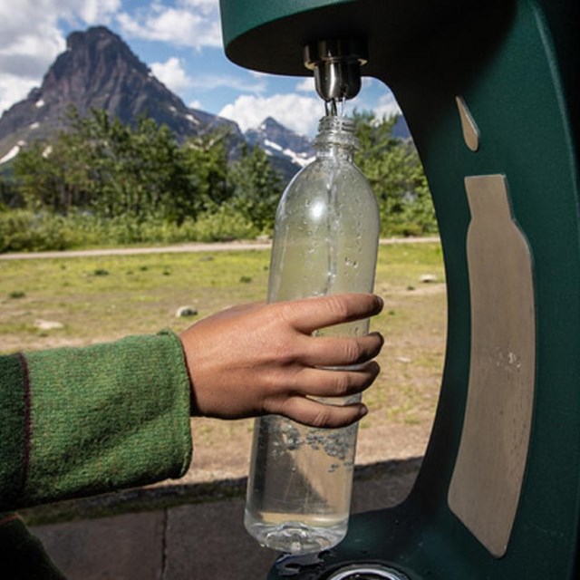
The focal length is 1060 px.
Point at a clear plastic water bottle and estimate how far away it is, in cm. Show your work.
Position in the image: (303, 271)
Edges: (292, 550), (335, 115)
Span in the image = √((335 − 292)² + (550 − 115)²) = 437 px
Physical span ≈ 34.3 cm
Depth = focal length × physical span / span in the image = 1060 × 34.3 / 437 = 83.2 cm
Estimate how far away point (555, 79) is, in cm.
67.2
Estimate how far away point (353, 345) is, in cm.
71.7
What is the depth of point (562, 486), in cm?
72.2
